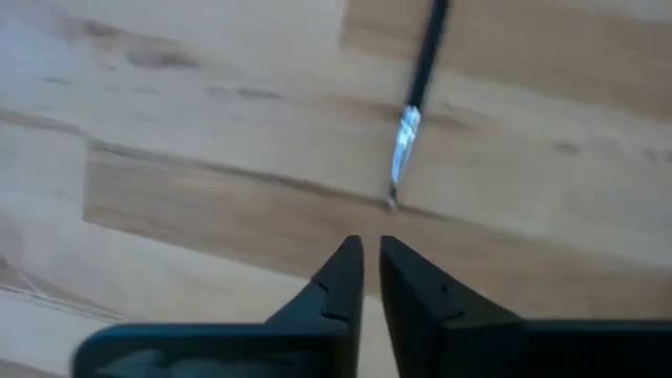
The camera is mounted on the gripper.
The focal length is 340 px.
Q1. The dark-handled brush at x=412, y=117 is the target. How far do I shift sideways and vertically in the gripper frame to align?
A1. Right: 1.7 cm; up: 3.5 cm.

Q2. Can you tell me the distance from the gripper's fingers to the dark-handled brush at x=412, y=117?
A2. Approximately 5.7 cm.

